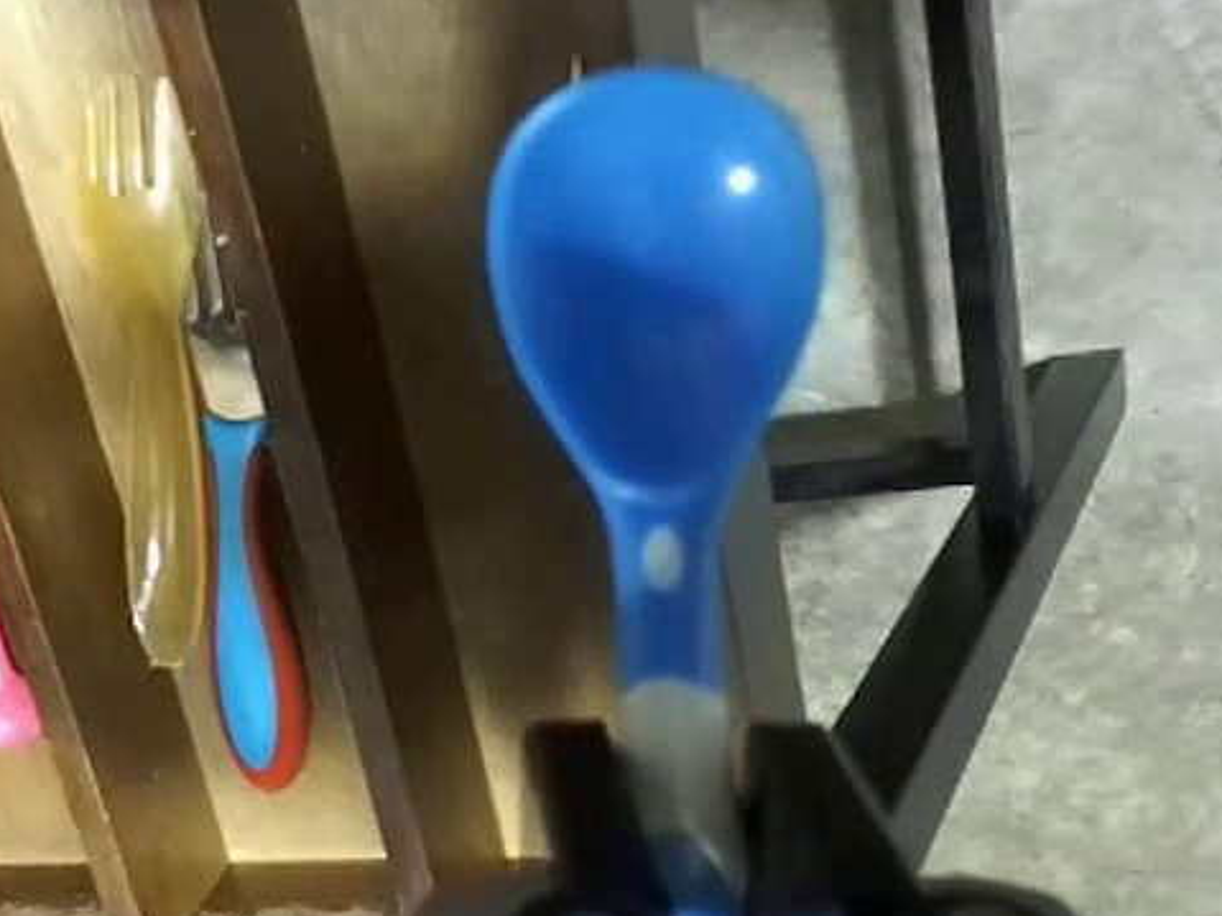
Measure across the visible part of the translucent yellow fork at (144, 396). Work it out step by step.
Actual size ~ 12.1 cm
Edges: (137, 79), (150, 656)
Size in the image = sqrt((150 - 137)**2 + (656 - 79)**2) = 577 px
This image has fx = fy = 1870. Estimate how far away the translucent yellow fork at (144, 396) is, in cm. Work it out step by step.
Depth = focal length * actual size / size in the image = 1870 * 12.1 / 577 = 39.2 cm
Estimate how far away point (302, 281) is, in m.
0.337
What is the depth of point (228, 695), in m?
0.409
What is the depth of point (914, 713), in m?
0.628
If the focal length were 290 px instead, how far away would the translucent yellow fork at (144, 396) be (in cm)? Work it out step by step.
Depth = focal length * actual size / size in the image = 290 * 12.1 / 577 = 6.1 cm
